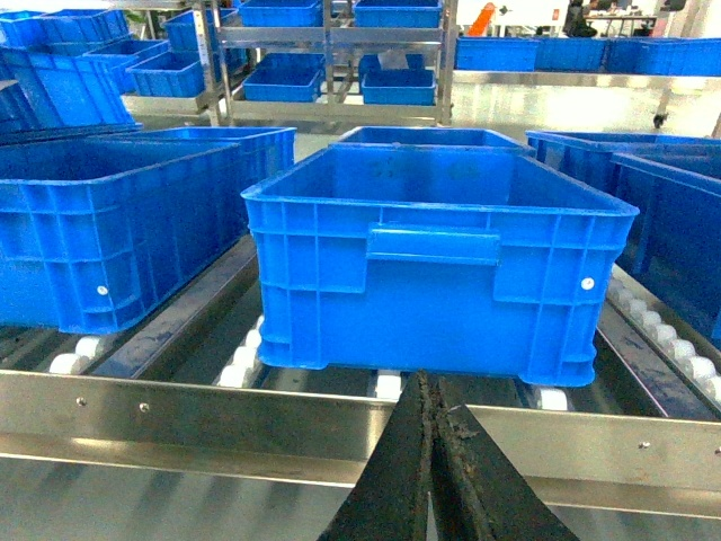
Taking depth into account, pixel (602, 478) and pixel (435, 325) are 7.2 inches apart.
In the real scene, pixel (55, 415) and pixel (41, 389) are separated by 1.1 inches, point to point.
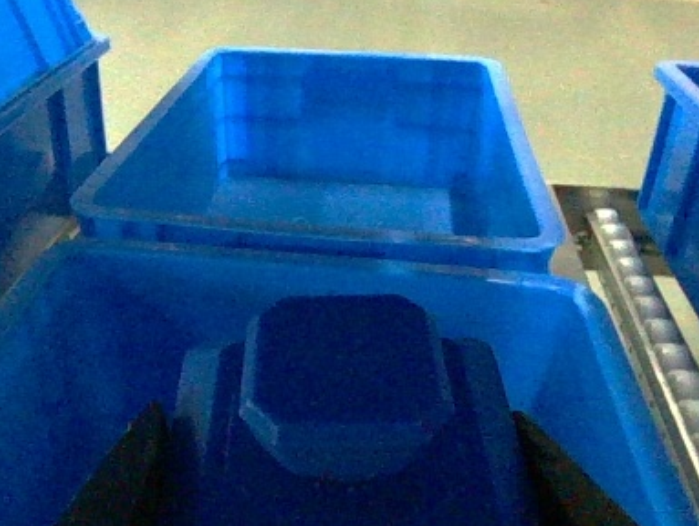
Taking depth into account, pixel (407, 475) and pixel (214, 378) are 1.1 inches apart.
In the real scene, pixel (219, 514) and pixel (194, 101) are separated by 26.8 inches, point to point.
